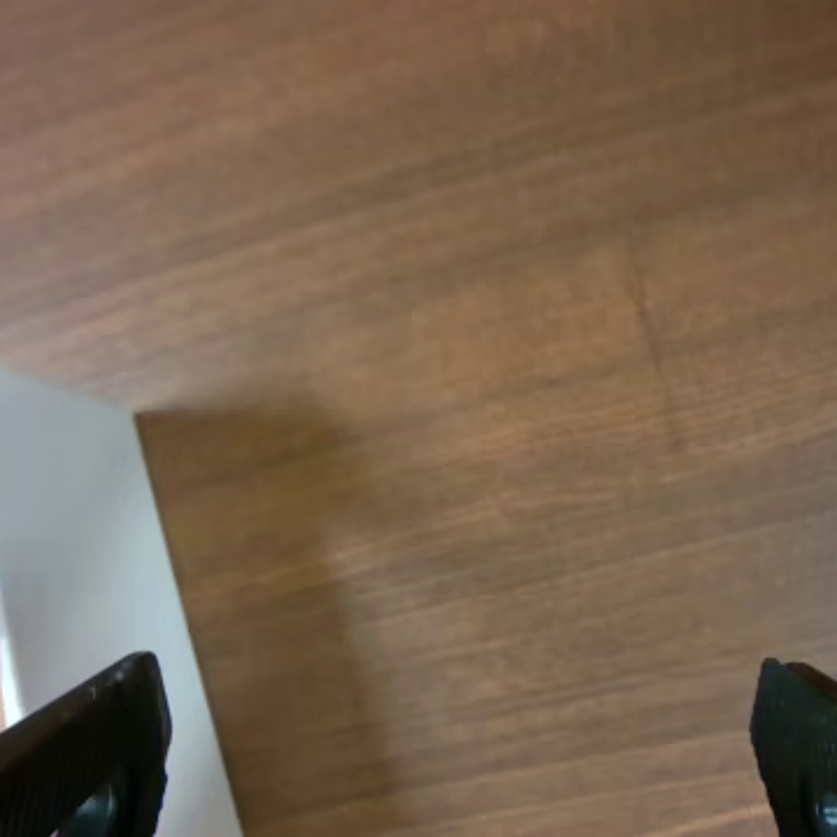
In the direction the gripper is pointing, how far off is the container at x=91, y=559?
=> 14.0 centimeters.
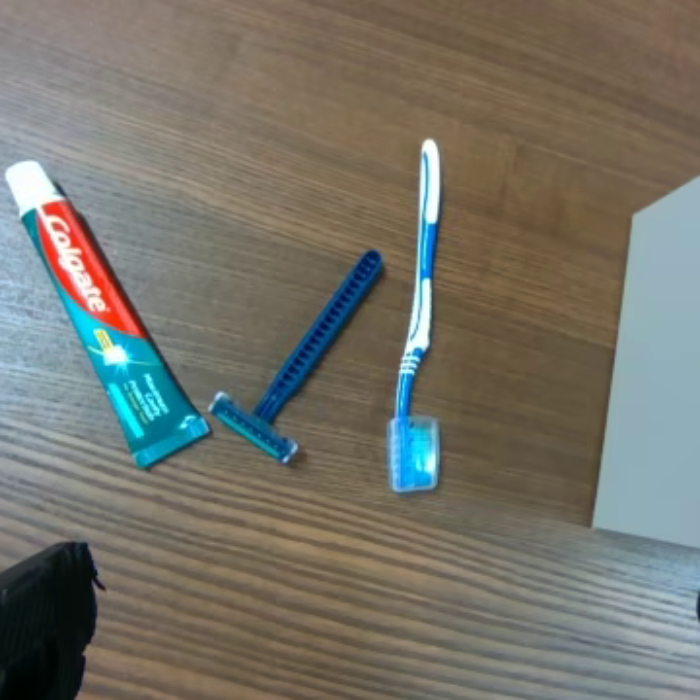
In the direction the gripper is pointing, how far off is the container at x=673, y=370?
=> 19.7 centimeters.
